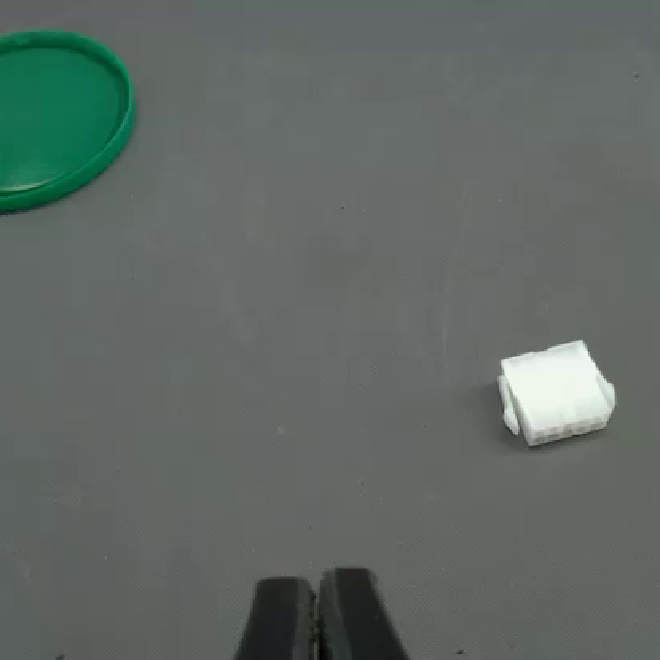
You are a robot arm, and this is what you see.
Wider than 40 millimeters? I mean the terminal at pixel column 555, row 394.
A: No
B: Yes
A: No
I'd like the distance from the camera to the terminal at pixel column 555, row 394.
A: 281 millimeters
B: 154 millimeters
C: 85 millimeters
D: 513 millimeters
A: 281 millimeters
